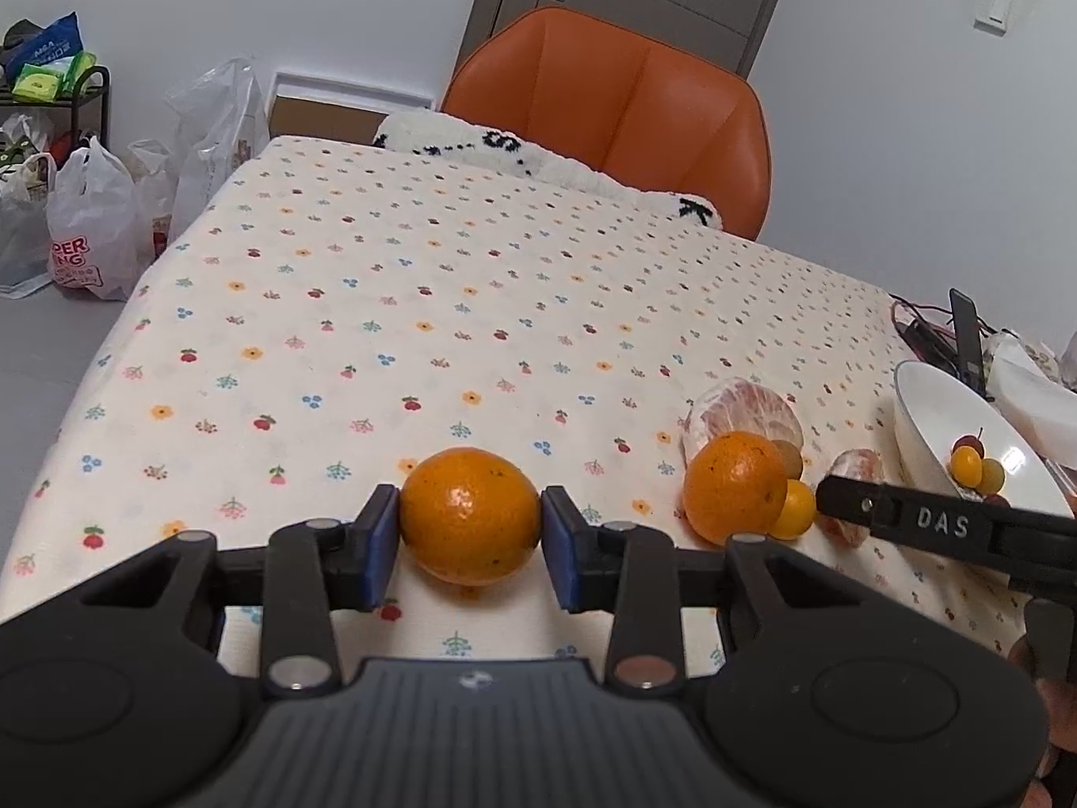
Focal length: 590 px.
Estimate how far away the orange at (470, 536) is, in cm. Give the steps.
Actual size ≈ 3.6 cm
Edge pixels: (470, 447), (470, 587)
Apparent size = 587 - 447 = 140 px
Depth = focal length * actual size / apparent size = 590 * 3.6 / 140 = 15.2 cm
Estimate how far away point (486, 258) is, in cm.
34.1
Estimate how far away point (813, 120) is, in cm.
129.8
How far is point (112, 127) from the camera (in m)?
1.421
